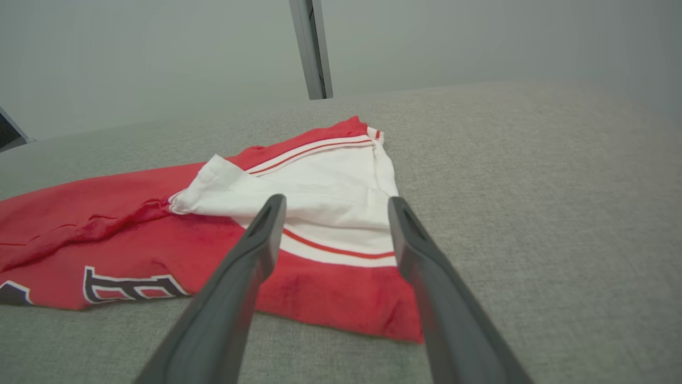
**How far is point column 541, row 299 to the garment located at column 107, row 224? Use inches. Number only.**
11.0

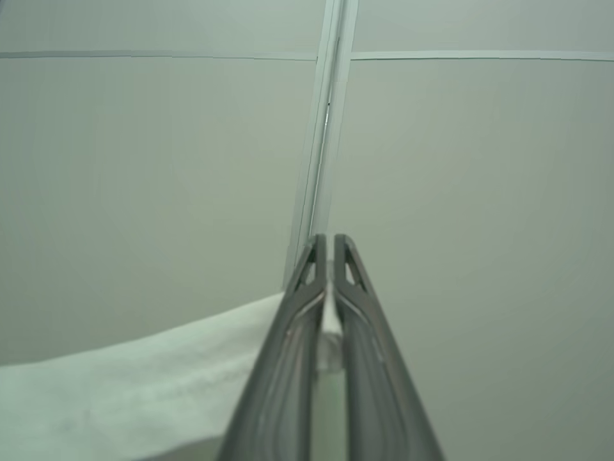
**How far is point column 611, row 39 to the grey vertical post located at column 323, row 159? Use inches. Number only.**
26.4

